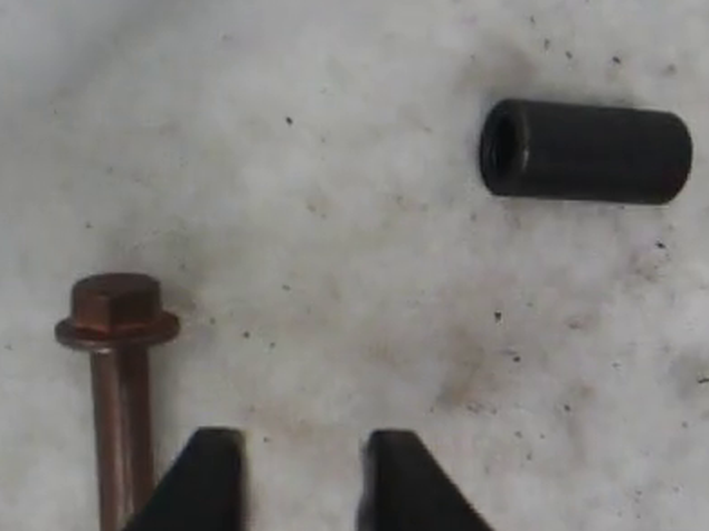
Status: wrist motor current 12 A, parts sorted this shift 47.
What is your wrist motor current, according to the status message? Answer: 12 A
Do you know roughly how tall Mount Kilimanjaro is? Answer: Mount Kilimanjaro is about 5,895 metres tall.
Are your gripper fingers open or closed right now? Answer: Open, with a gap between them
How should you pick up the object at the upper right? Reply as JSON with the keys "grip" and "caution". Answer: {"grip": "close the fingers across its rounded sides, near the middle of its length", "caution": "it is round, so avoid nudging it and making it roll"}
Quick one: depth of point (434, 176) (centimeters)? Answer: 16.9 cm
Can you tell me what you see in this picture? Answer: I see a reddish-brown bolt with a hex head and a flange, and a black hollow cylinder, both on a pale, speckled surface with my gripper's dark fingertips at the bottom edge.
